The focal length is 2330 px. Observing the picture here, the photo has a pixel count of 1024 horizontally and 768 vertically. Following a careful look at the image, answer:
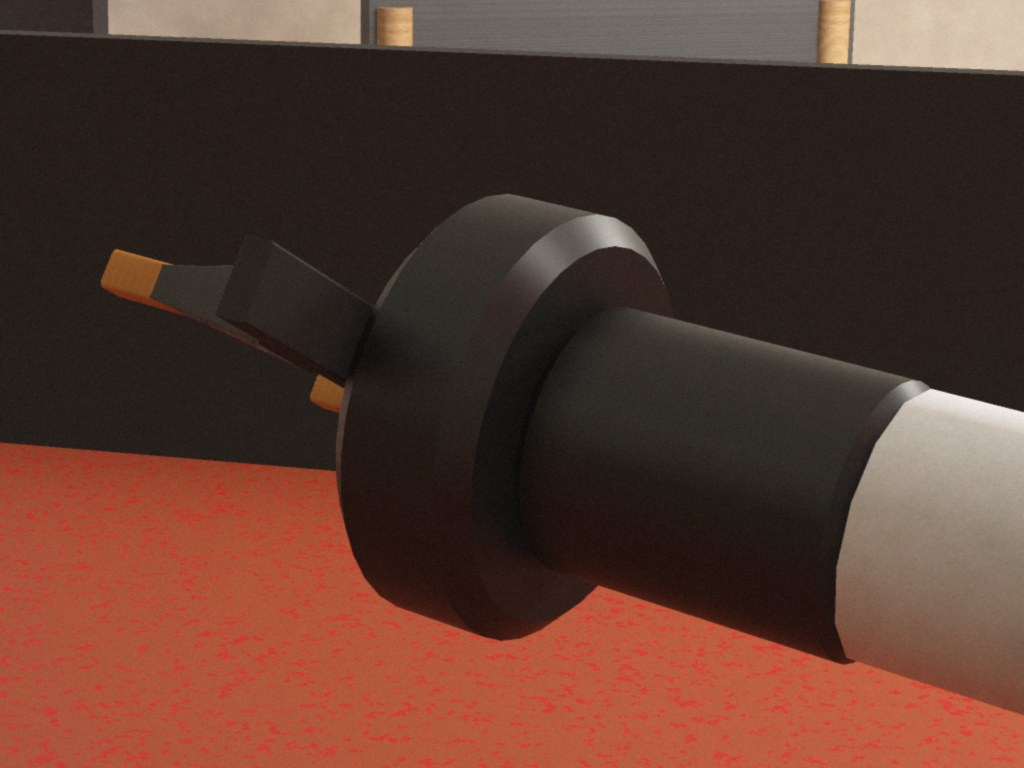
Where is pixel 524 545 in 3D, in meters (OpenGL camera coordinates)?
(0.002, -0.028, -0.402)

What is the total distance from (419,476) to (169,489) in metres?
0.656

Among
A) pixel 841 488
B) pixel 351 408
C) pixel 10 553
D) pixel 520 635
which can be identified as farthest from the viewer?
pixel 10 553

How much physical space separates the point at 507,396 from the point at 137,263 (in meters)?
0.075

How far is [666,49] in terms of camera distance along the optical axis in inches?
73.29

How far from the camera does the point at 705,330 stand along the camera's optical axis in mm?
394

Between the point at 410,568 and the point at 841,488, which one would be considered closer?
the point at 841,488

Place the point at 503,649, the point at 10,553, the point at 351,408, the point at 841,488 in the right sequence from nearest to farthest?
1. the point at 841,488
2. the point at 351,408
3. the point at 503,649
4. the point at 10,553

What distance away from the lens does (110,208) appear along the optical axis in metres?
1.175

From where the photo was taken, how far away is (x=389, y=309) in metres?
0.389

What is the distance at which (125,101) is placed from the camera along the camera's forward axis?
3.806 ft

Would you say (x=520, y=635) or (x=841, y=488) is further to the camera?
(x=520, y=635)

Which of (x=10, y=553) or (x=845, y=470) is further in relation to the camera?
(x=10, y=553)

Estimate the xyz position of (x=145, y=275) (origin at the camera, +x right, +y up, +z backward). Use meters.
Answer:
(-0.065, 0.019, -0.412)

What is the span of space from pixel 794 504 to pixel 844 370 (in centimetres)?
2.8

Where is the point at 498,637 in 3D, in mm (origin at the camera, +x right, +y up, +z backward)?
(-2, -45, -411)

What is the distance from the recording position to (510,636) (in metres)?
0.413

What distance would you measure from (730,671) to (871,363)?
1.039 ft

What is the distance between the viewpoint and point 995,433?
1.178 feet

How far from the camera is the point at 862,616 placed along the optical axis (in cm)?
36.2

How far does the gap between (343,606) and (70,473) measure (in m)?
0.221

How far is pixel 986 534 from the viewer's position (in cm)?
34.8

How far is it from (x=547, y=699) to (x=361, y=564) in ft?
1.297
